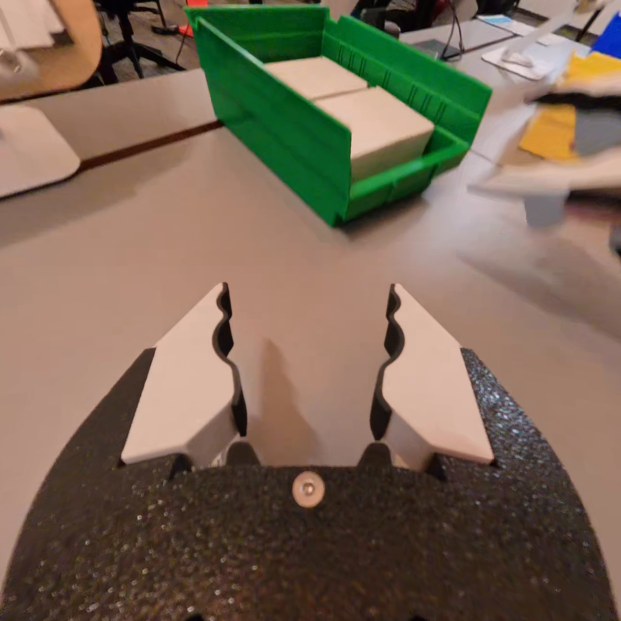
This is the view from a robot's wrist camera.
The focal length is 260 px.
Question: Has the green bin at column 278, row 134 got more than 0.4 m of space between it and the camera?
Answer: No

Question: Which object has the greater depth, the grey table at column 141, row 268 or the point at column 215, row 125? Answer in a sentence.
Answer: As for the grey table at column 141, row 268 and the point at column 215, row 125, the farther away is the point at column 215, row 125.

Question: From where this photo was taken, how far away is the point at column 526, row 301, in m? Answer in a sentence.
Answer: The distance from the camera to the point at column 526, row 301 is 0.265 m.

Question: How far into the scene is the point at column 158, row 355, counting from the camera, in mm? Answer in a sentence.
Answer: The point at column 158, row 355 is at a depth of 86 mm.

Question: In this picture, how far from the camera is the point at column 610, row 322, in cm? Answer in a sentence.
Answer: The point at column 610, row 322 sits 26.5 cm from the camera.

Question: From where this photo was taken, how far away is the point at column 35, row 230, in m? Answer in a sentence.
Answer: Looking through the camera, the point at column 35, row 230 is about 0.235 m away.

